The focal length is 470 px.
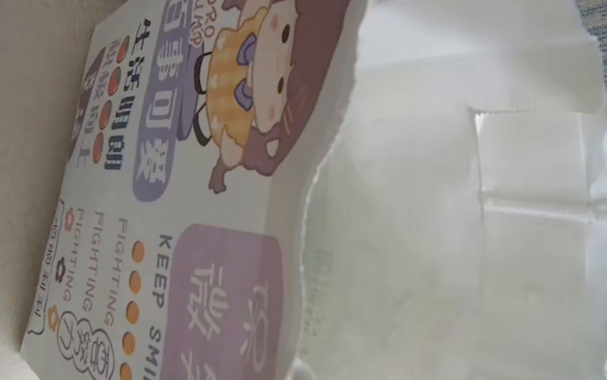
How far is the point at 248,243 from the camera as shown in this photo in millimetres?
118

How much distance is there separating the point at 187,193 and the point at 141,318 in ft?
0.145

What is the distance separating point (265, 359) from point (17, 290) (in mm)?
255

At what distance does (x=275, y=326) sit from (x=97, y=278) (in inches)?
5.00

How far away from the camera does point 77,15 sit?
1.003 feet

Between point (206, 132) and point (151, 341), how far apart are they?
64 mm

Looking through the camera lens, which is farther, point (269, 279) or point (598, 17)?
point (598, 17)

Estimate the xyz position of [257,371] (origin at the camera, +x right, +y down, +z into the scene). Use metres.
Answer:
(-0.011, 0.037, 0.104)

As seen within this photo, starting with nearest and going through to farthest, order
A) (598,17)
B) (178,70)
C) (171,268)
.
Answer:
(171,268)
(178,70)
(598,17)

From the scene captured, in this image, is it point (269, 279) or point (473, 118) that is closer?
point (269, 279)

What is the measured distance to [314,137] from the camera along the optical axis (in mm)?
104

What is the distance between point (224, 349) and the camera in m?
0.117

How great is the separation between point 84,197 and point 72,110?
9.8 cm

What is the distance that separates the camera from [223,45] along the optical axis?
148 mm

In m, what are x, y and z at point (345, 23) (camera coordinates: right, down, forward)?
(0.009, -0.035, 0.103)

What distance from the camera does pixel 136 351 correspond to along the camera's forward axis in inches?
6.15

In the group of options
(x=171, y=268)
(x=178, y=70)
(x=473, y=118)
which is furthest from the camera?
(x=473, y=118)

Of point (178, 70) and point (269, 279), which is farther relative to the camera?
point (178, 70)

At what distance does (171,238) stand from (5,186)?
194 millimetres

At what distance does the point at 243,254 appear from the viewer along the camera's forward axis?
0.118m

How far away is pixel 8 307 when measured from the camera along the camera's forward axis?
0.285 metres

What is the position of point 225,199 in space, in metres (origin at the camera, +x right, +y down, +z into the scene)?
(-0.023, 0.002, 0.131)

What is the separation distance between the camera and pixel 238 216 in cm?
12.4
